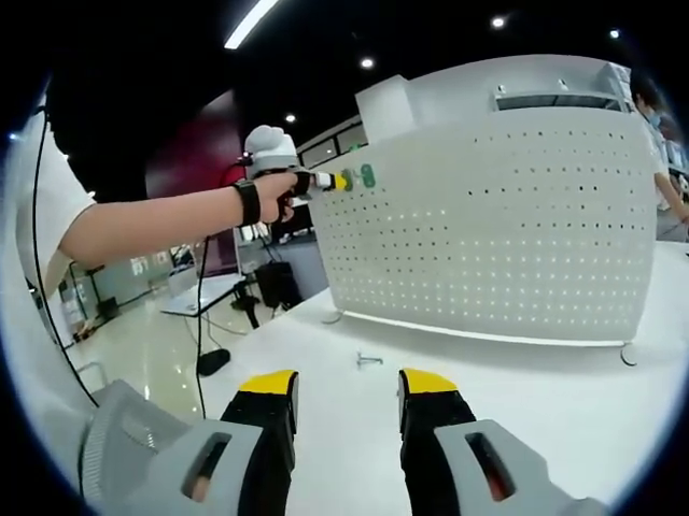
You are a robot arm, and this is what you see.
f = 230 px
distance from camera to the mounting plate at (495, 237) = 28.8cm
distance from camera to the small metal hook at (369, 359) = 38.8cm
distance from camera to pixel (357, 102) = 248.5cm
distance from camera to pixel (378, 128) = 246.5cm
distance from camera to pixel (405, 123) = 222.5cm
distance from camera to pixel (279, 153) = 29.1cm
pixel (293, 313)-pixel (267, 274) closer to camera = pixel (293, 313)
